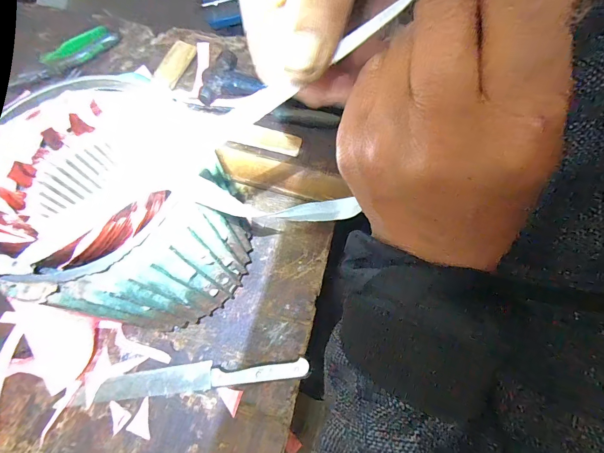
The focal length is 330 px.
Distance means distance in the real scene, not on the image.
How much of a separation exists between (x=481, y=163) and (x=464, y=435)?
156 millimetres

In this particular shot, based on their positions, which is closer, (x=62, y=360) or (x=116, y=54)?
(x=62, y=360)

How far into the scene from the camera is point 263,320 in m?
0.417

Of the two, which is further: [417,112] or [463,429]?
[463,429]

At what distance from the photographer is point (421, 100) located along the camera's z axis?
0.112m

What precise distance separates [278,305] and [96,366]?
0.231 meters

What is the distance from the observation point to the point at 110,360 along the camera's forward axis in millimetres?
398

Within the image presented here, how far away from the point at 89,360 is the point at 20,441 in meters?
0.101

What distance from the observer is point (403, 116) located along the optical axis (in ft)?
0.385

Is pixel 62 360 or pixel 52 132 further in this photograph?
pixel 62 360

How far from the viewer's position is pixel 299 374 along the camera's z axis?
37.2cm

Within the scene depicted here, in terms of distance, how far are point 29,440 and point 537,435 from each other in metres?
0.493

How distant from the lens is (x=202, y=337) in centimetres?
41.0

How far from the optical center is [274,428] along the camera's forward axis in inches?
14.70

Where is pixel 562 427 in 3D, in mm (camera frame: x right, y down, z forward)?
(136, 105, 171)

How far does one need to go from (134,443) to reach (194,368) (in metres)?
0.097

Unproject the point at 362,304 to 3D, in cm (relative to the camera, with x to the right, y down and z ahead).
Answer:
(4.3, 5.5, 23.3)

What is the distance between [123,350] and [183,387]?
8.9 centimetres

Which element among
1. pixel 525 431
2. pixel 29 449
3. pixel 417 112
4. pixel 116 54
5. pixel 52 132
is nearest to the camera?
pixel 417 112

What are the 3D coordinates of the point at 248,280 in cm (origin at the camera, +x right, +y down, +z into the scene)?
(-7.1, 7.2, 43.7)

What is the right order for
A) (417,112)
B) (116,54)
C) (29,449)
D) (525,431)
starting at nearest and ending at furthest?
(417,112), (525,431), (29,449), (116,54)

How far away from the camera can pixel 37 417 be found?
0.381m

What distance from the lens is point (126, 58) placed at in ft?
1.955
